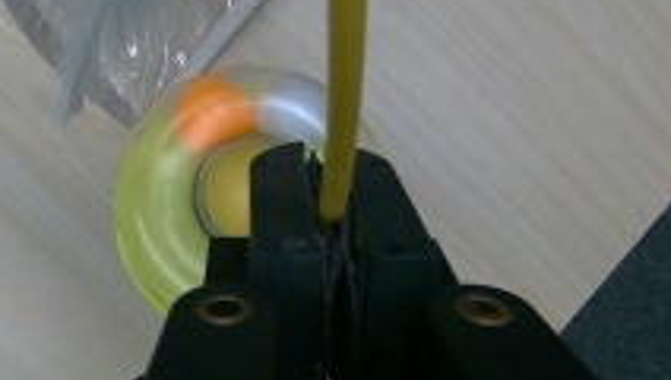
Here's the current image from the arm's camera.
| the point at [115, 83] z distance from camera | 35.2 cm |
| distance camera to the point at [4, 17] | 34.0 cm |
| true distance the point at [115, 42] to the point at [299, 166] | 27.3 cm |
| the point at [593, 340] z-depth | 111.2 cm |
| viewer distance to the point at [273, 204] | 9.3 cm |
